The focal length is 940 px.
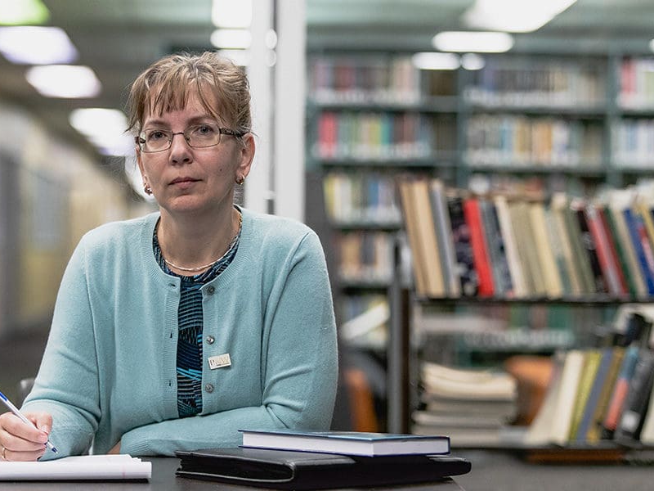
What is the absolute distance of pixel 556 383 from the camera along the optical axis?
2875 millimetres

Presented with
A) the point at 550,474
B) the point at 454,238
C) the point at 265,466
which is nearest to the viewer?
the point at 265,466

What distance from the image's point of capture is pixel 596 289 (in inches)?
112

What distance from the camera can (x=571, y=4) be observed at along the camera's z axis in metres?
6.54

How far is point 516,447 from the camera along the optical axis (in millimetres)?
2811

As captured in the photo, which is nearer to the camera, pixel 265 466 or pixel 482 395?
pixel 265 466

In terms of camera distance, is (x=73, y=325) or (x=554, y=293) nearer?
(x=73, y=325)

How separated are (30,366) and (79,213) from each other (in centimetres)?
63

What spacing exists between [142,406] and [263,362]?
20cm

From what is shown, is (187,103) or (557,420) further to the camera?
(557,420)

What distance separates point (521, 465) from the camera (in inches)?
175

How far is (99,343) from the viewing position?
4.93 feet

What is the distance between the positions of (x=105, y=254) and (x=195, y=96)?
0.31 m

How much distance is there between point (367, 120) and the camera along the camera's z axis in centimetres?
608

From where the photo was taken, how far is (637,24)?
6.51 meters

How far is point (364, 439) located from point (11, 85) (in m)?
3.11

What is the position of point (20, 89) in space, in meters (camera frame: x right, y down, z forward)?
(-1.22, -0.62, 3.75)

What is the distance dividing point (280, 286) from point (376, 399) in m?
3.00

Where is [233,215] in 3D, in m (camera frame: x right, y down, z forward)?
(-0.16, -0.05, 1.59)

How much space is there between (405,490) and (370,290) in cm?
516

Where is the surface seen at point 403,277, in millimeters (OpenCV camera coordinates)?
(235, 99, 2898)

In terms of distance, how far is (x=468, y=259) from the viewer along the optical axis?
2.81 metres

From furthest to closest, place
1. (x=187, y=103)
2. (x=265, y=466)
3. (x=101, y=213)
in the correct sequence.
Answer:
(x=101, y=213) > (x=187, y=103) > (x=265, y=466)
